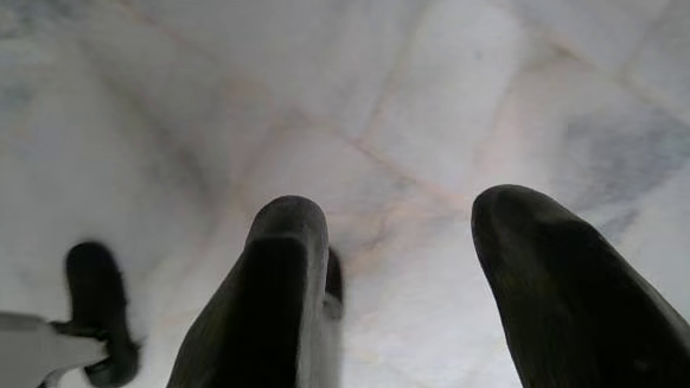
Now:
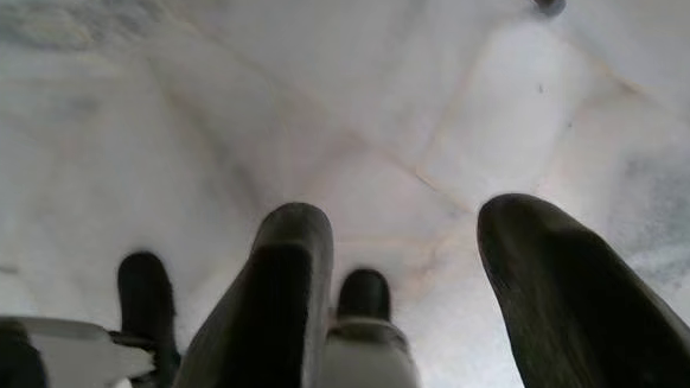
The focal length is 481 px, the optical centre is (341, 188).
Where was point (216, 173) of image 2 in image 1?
[159, 157]
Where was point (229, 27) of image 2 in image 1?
[163, 7]
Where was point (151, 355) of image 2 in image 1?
[103, 344]
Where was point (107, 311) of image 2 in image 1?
[55, 302]
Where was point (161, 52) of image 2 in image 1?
[95, 36]
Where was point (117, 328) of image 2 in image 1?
[67, 318]
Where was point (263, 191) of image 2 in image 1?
[208, 173]
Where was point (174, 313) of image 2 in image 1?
[126, 302]
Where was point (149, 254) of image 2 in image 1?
[96, 243]
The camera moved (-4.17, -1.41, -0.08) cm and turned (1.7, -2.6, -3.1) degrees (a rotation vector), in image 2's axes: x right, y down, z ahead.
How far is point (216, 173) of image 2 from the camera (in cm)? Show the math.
Match in image 1: (159, 157)
Lens distortion: small
Corrected for the turn = (159, 157) rotated by (-1.7, 2.6, 3.1) degrees = (185, 163)
Disparity in x = 185 - 216 = -31 px
Pixels from centre = 185 - 341 = -156 px
Depth = (focal length * move right - pixels from centre * move ahead) / disparity = (481 * (-4.17) - (-156) * (-0.08)) / (-31) = (-2005.77 - 12.48) / (-31) = -2018.25 / (-31) = 65.1 cm
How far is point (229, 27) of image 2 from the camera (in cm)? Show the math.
Match in image 1: (163, 7)
Lens distortion: small
Corrected for the turn = (163, 7) rotated by (-1.7, 2.6, 3.1) degrees = (199, 17)
Disparity in x = 199 - 229 = -30 px
Pixels from centre = 199 - 341 = -142 px
Depth = (focal length * move right - pixels from centre * move ahead) / disparity = (481 * (-4.17) - (-142) * (-0.08)) / (-30) = (-2005.77 - 11.36) / (-30) = -2017.13 / (-30) = 67.2 cm
